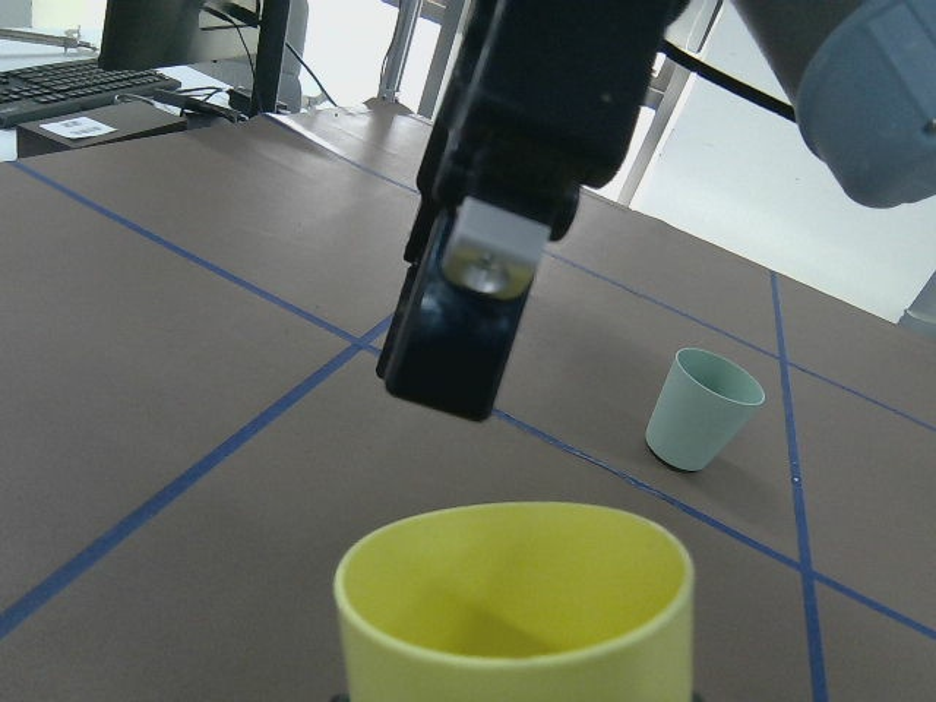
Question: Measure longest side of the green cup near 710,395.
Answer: I'd guess 0.104 m.

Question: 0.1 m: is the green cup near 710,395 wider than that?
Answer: No

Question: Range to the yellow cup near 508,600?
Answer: Depth: 0.167 m.

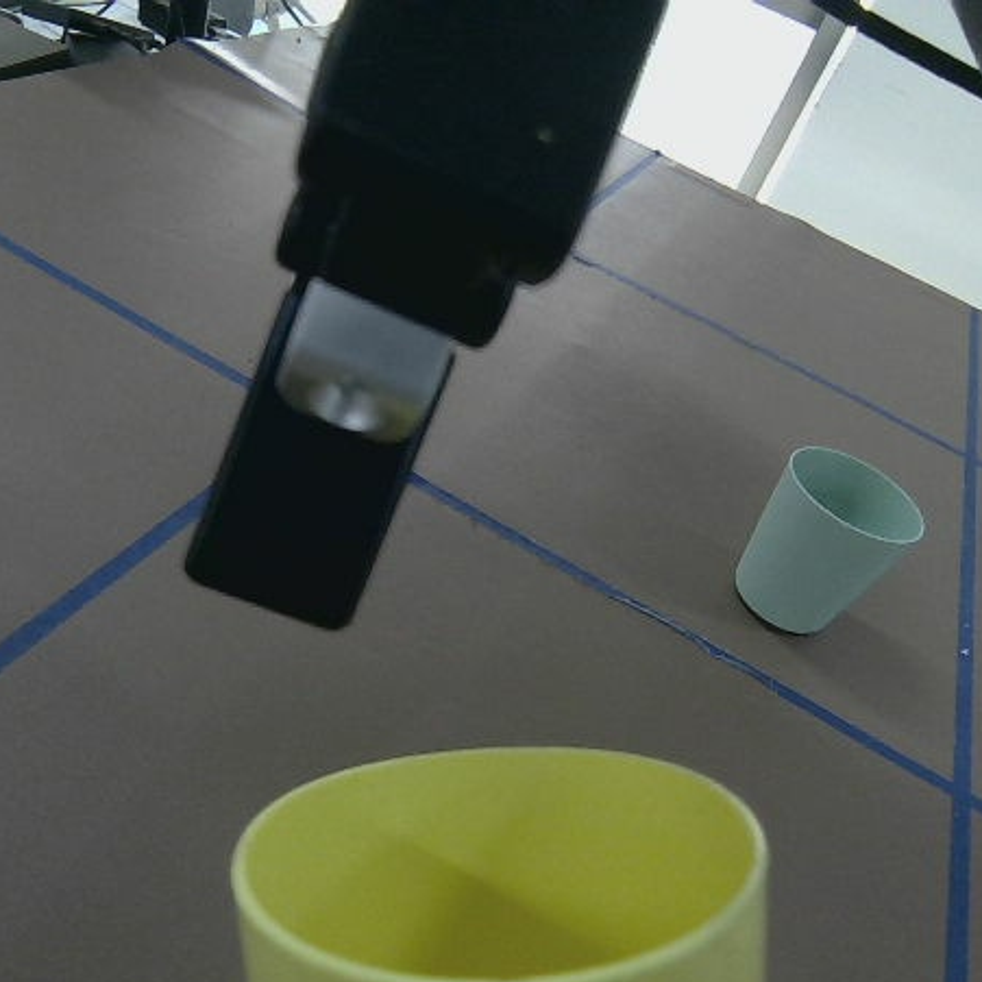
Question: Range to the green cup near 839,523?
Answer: Depth: 0.518 m.

